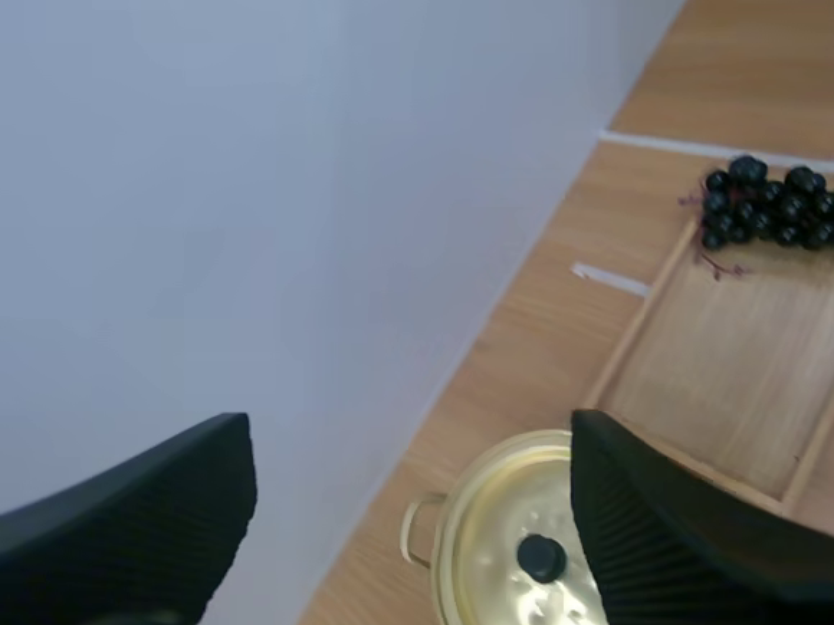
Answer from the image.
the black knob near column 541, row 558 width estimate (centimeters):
3.1
